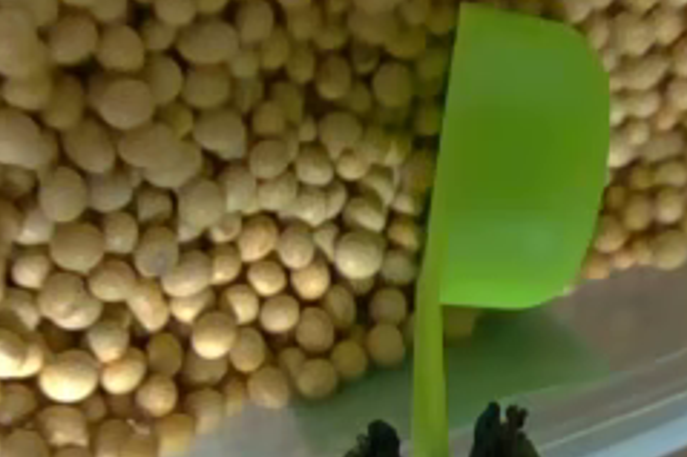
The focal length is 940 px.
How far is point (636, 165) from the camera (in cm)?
16.0
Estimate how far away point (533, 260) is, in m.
0.126
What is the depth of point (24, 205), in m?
0.120
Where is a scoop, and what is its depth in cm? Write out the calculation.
Pixel: (524, 136)
Endpoints: (424, 252), (575, 275)
Size in pixels = √((575 - 424)² + (275 - 252)²) = 153 px
Actual size ≈ 2.2 cm
Depth = focal length × actual size / size in pixels = 940 × 2.2 / 153 = 13.5 cm
